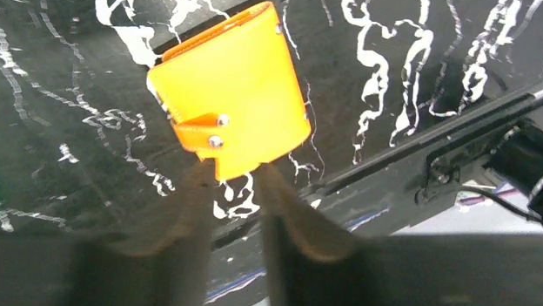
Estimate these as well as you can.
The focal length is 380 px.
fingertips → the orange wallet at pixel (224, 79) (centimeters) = 8.8
